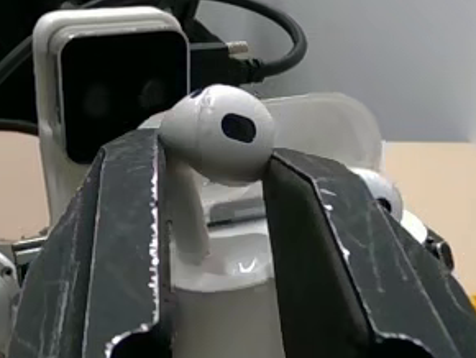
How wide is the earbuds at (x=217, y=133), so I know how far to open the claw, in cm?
Maybe 1.7 cm.
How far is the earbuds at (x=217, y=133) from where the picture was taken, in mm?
The depth is 96 mm.
